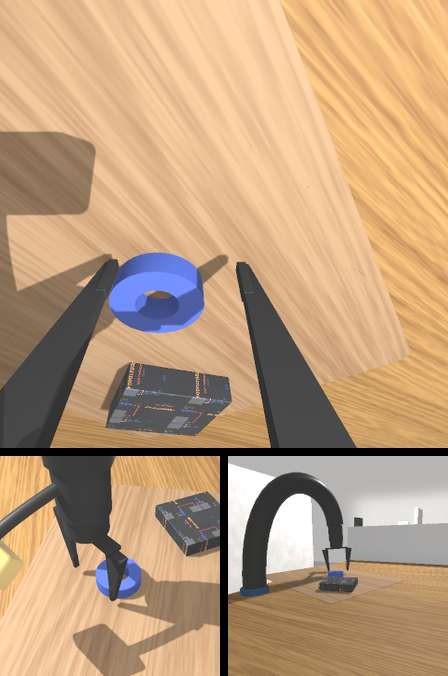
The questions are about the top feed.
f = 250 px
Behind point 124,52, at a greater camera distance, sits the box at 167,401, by 14.3 centimetres.
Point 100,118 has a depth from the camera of 11.9 centimetres.
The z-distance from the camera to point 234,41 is 11.2 centimetres.
